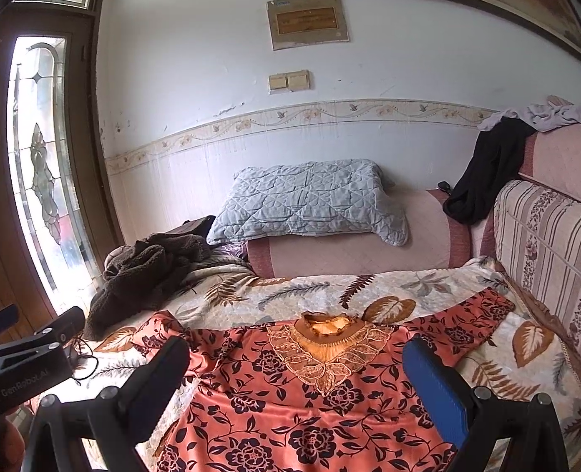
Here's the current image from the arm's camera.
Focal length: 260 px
What's nearer the camera in this picture, the spot at (74, 282) or the spot at (257, 322)?
Answer:
The spot at (257, 322).
What's the distance to the spot at (428, 433) from the camera position?
Answer:
About 26.1 cm.
How far is the spot at (166, 116) from me, looking through this camera?
Answer:
About 107.5 cm.
So how far away from us is the spot at (283, 161) in this picture?
Answer:
About 107.3 cm.
200 cm — is the spot at (112, 244) closer than that to the camera?
Answer:
Yes.
20 cm: is the spot at (211, 455) farther than that from the camera?
Answer:
Yes.
